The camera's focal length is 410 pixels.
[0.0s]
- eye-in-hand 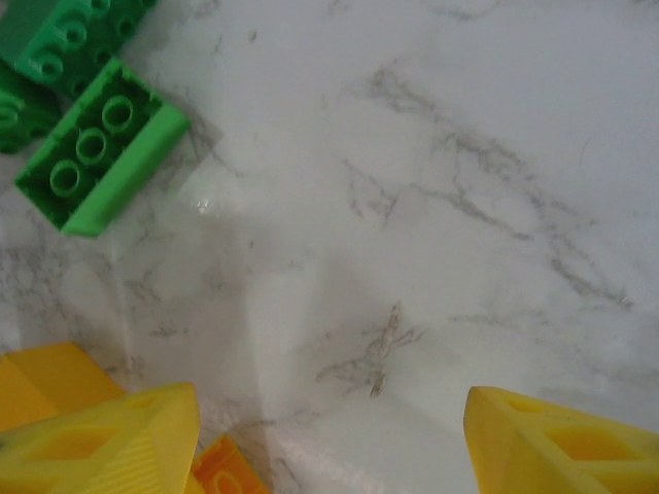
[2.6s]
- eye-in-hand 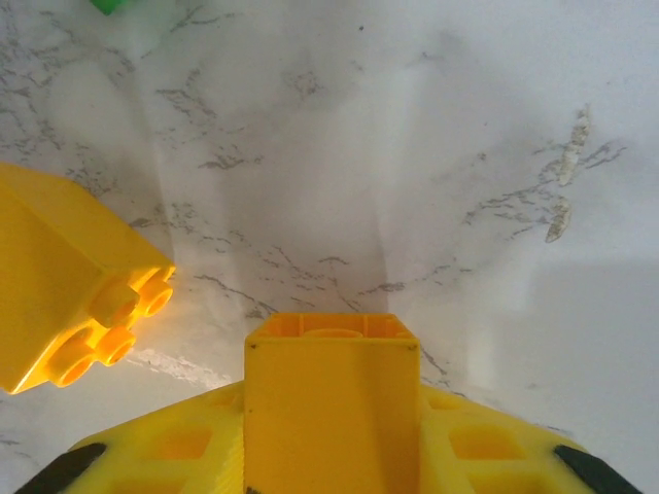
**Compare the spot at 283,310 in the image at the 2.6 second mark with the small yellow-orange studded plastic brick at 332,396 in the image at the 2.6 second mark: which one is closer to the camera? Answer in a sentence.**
In the comparison between the spot at 283,310 in the image at the 2.6 second mark and the small yellow-orange studded plastic brick at 332,396 in the image at the 2.6 second mark, the closer to the camera is the small yellow-orange studded plastic brick at 332,396 in the image at the 2.6 second mark.

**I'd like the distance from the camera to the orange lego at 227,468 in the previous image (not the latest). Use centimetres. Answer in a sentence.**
By my estimate, the orange lego at 227,468 in the previous image (not the latest) is 14.5 centimetres from the camera.

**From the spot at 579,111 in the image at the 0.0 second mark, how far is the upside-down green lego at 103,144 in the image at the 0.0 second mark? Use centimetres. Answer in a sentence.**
Measured point to point, the spot at 579,111 in the image at the 0.0 second mark and the upside-down green lego at 103,144 in the image at the 0.0 second mark are 18.1 centimetres apart.

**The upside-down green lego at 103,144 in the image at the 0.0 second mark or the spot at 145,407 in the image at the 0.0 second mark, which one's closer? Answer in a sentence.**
Checking the spot at 145,407 in the image at the 0.0 second mark against the upside-down green lego at 103,144 in the image at the 0.0 second mark, the one with less depth is the spot at 145,407 in the image at the 0.0 second mark.

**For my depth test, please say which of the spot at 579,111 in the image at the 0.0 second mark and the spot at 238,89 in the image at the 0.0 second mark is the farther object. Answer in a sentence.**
Of the spot at 579,111 in the image at the 0.0 second mark and the spot at 238,89 in the image at the 0.0 second mark, the more remote from the camera is the spot at 238,89 in the image at the 0.0 second mark.

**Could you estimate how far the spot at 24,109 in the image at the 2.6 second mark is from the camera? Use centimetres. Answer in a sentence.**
The depth of the spot at 24,109 in the image at the 2.6 second mark is 11.2 centimetres.

